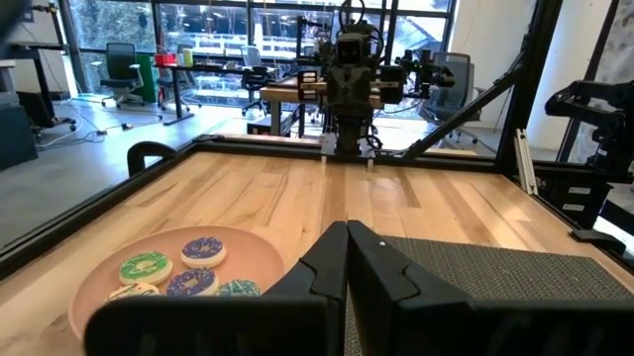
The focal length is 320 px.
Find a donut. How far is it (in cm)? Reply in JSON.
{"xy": [146, 268], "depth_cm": 33.0}
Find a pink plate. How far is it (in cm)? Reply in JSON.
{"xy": [252, 262], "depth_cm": 36.7}
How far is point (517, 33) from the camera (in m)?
3.820
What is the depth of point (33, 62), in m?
3.632
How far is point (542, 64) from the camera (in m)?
0.649
